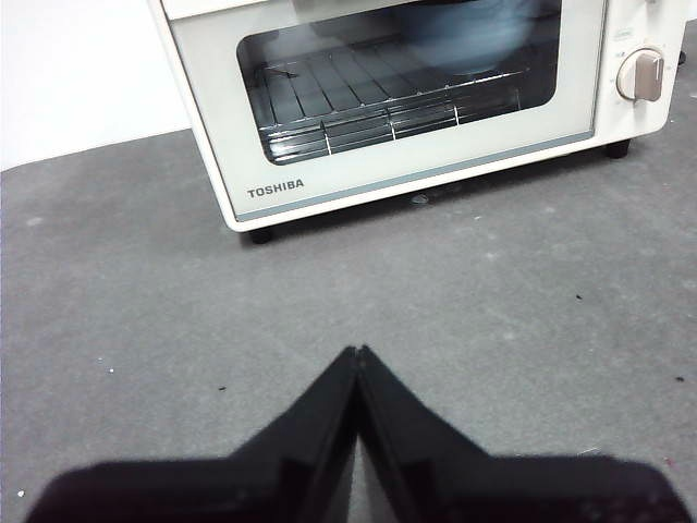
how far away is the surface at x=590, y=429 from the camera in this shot 22.4 centimeters
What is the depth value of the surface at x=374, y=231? 39.3 centimeters
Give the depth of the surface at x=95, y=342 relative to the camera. 33.1 centimeters
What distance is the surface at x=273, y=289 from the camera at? 35.0 centimeters
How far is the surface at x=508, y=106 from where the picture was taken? 36.8 centimeters
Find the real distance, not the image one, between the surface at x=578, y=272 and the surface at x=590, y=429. 11.9 centimeters
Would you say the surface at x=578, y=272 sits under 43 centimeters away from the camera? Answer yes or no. yes
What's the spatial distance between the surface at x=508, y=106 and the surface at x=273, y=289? 21.9 centimeters
